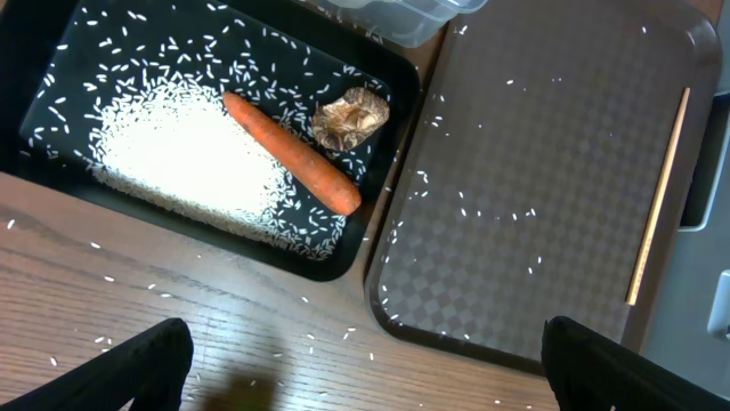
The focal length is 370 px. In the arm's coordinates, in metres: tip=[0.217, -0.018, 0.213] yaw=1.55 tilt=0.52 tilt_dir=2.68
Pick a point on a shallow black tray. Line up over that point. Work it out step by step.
Shallow black tray: at (31, 29)
Going straight down, the gripper lands at: (303, 248)
Error right in the image ≈ -0.188 m
Error up in the image ≈ 0.154 m
Image right, in the arm's axes = (cos(yaw), sin(yaw)) = (cos(1.55), sin(1.55)) = (0.021, 1.000)
Image up, in the arm's axes = (-sin(yaw), cos(yaw)) = (-1.000, 0.021)
Move = error right × image right + error up × image up = -0.188 × (0.021, 1.000) + 0.154 × (-1.000, 0.021) = (-0.158, -0.185) m
Target = tip + move = (0.217, -0.018) + (-0.158, -0.185) = (0.059, -0.203) m
Length of the move = √((-0.158)² + (-0.185)²) = 0.243 m
Lined up already (within 0.02 m)? 0.243 ≥ 0.02, so no
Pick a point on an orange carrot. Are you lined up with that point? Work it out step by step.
Orange carrot: at (327, 183)
Going straight down, the gripper lands at: (303, 248)
Error right in the image ≈ 0.016 m
Error up in the image ≈ 0.052 m
Image right, in the arm's axes = (cos(yaw), sin(yaw)) = (cos(1.55), sin(1.55)) = (0.021, 1.000)
Image up, in the arm's axes = (-sin(yaw), cos(yaw)) = (-1.000, 0.021)
Move = error right × image right + error up × image up = 0.016 × (0.021, 1.000) + 0.052 × (-1.000, 0.021) = (-0.052, 0.017) m
Target = tip + move = (0.217, -0.018) + (-0.052, 0.017) = (0.165, -0.001) m
Length of the move = √((-0.052)² + 0.017²) = 0.055 m
Lined up (within 0.02 m)? 0.055 ≥ 0.02, so no
